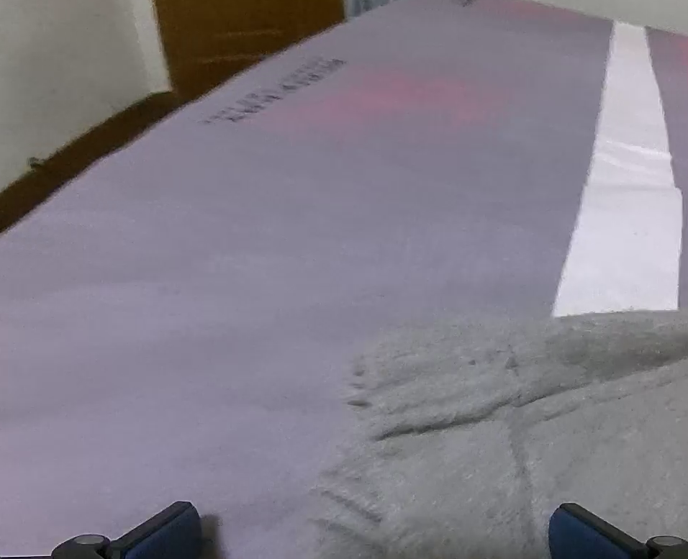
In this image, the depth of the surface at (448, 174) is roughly 0.311 m.
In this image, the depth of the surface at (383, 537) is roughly 0.137 m.
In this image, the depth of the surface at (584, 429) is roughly 0.154 m.
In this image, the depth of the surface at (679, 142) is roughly 0.355 m.
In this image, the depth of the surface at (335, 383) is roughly 0.190 m.
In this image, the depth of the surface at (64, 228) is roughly 0.309 m.
